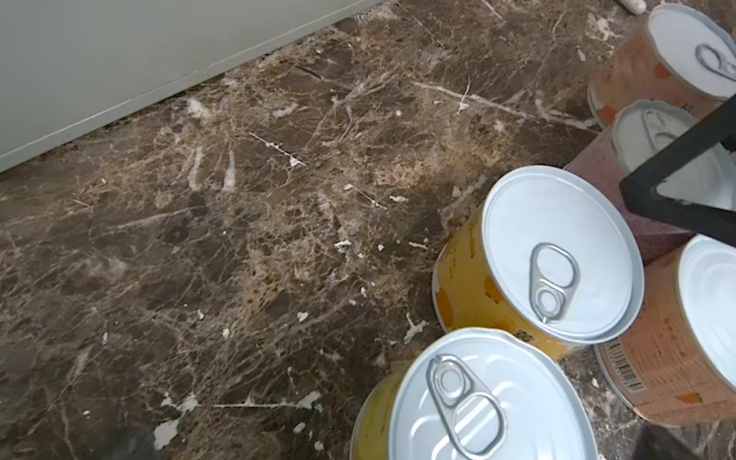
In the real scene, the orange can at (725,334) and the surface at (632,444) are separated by 7.2 cm, point to point.
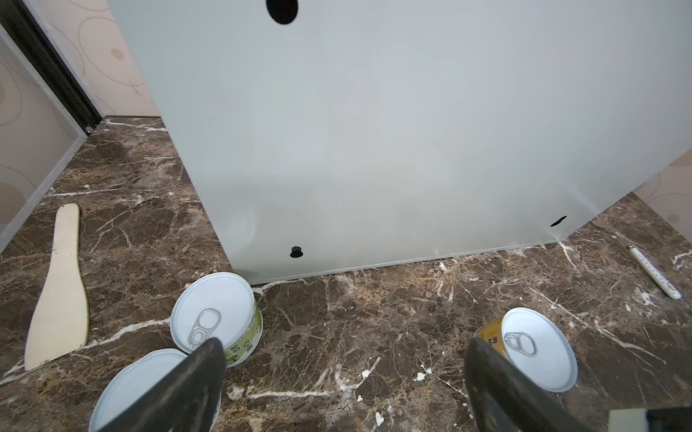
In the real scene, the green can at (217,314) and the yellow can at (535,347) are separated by 32.5 cm, point to point.
